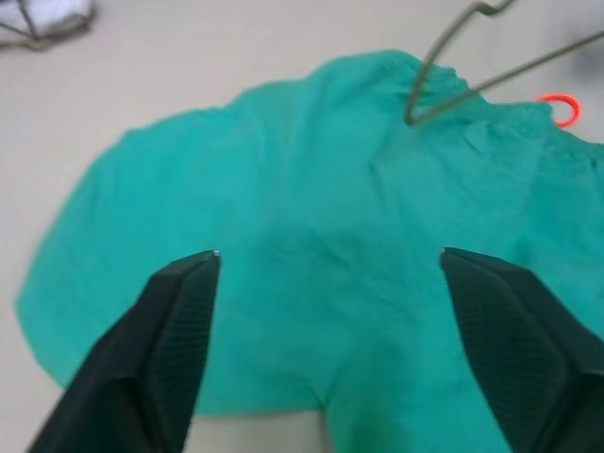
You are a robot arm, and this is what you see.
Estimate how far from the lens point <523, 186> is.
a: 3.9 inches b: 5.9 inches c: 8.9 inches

c

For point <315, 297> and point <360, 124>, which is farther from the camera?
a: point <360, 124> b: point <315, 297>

a

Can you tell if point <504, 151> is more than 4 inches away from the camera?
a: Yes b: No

a

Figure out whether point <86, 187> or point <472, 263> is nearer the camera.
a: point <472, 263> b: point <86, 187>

a

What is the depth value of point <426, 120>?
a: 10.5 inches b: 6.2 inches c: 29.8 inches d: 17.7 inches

a

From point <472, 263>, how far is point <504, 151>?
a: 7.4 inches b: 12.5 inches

a

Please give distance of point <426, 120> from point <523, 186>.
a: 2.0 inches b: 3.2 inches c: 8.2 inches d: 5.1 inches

b

